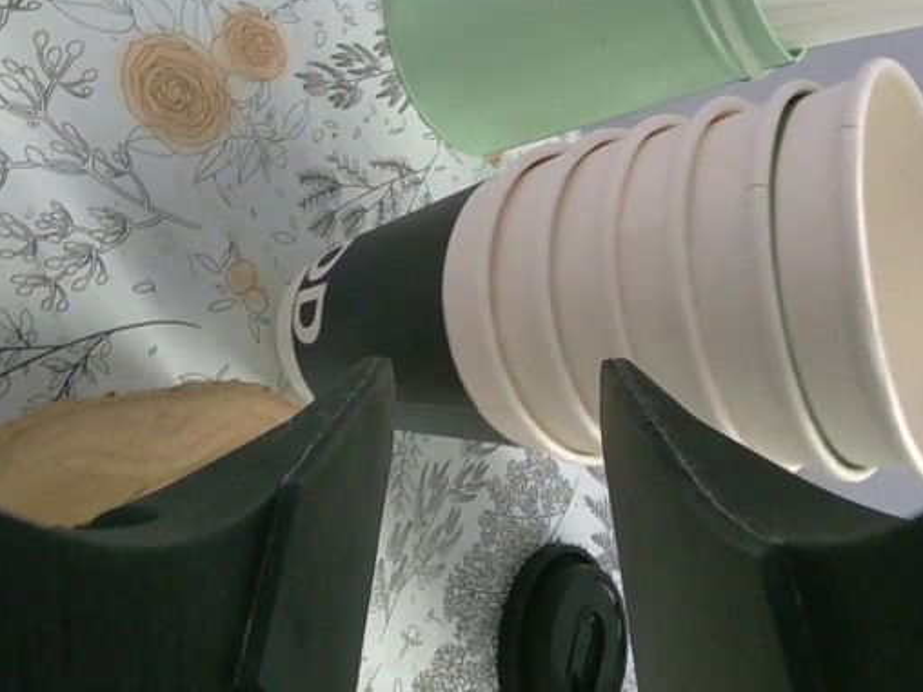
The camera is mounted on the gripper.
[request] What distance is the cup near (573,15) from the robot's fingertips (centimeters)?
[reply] Around 19.6 cm
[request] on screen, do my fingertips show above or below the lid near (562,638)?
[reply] Above
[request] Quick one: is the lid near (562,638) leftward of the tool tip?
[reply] No
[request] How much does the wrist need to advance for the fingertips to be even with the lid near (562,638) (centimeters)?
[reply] Around 1.4 cm
